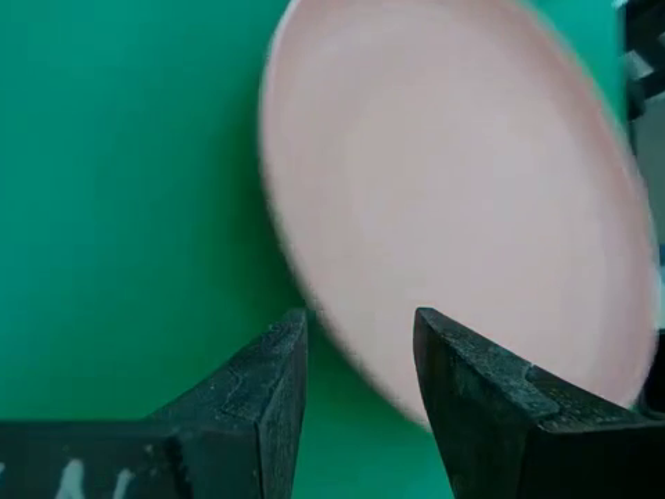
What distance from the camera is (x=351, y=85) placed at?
177 millimetres

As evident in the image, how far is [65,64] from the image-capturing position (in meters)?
0.127

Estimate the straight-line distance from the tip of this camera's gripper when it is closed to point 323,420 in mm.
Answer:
51

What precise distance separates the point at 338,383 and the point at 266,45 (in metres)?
0.125

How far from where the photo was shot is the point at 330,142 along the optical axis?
0.165 meters

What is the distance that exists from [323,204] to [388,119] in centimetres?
5.4

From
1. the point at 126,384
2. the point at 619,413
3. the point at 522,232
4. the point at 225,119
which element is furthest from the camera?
the point at 522,232

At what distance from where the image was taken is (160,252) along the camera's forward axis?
0.424 ft

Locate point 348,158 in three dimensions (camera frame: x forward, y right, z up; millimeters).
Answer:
(168, 6, 34)

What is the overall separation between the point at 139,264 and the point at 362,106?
105mm

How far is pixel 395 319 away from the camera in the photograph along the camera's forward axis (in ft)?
0.537

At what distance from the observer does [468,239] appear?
194 millimetres

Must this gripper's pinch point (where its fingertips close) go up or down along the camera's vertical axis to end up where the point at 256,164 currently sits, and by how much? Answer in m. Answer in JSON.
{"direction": "up", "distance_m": 0.049}

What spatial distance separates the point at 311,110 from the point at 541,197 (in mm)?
129

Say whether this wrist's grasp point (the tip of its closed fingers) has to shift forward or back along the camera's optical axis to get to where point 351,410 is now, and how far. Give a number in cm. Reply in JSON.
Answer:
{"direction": "forward", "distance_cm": 4.1}

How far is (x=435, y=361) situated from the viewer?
8.8 centimetres

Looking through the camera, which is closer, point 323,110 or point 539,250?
point 323,110

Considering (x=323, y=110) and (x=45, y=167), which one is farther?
(x=323, y=110)

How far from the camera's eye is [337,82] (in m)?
0.173

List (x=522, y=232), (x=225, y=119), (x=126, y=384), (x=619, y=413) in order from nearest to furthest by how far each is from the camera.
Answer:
(x=619, y=413)
(x=126, y=384)
(x=225, y=119)
(x=522, y=232)

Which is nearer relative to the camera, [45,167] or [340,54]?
[45,167]

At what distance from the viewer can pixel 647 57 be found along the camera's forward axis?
21.44 inches

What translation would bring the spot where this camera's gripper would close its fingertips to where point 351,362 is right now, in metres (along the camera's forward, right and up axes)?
(0.044, -0.001, -0.019)

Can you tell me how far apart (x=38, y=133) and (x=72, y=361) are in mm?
62

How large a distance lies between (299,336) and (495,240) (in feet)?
0.461

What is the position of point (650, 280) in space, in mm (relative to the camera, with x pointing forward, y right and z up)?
(217, 152, -15)

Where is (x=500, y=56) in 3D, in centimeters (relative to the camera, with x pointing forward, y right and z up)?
(22.6, 8.4, 9.6)
